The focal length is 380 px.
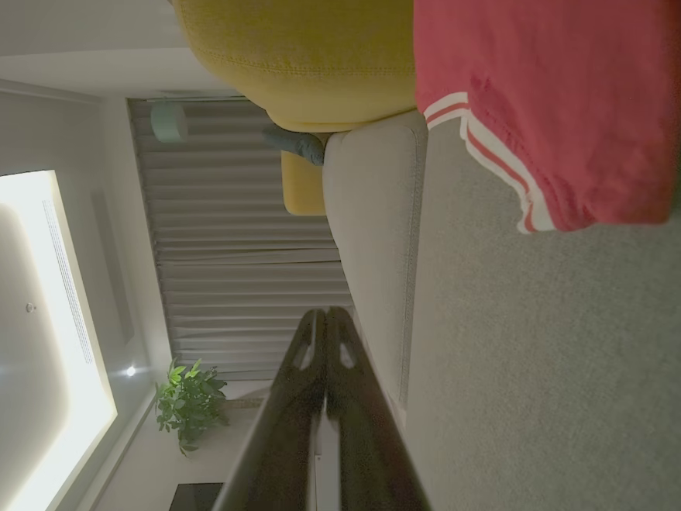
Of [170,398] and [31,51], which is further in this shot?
[170,398]

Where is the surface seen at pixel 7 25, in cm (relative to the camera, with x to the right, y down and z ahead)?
(-140.8, -97.6, 157.5)

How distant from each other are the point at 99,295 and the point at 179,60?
7.789 ft

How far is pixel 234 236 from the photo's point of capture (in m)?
3.849

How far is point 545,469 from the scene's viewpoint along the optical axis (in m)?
0.185

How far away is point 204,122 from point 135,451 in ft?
10.068

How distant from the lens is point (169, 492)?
2.805 metres

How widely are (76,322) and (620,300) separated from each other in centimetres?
373.0

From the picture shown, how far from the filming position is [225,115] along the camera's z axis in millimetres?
3554

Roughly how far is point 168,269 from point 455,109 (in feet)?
13.430

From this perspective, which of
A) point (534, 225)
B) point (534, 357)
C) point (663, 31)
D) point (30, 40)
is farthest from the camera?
point (30, 40)

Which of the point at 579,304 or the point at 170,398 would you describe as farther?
the point at 170,398

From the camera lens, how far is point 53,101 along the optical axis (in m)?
2.781

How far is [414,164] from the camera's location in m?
0.604

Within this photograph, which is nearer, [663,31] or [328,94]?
[663,31]

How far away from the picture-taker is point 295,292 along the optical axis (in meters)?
4.053

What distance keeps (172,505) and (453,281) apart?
10.762 ft

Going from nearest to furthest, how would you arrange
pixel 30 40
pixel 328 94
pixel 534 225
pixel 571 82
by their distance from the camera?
pixel 571 82 → pixel 534 225 → pixel 328 94 → pixel 30 40

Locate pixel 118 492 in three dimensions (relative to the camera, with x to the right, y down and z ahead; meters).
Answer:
(-1.793, 1.908, 2.817)

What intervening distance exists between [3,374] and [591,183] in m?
3.276

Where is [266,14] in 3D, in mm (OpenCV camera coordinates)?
(-87, -280, 464)

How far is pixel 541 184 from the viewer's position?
0.492 feet

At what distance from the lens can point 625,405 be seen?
0.143 meters
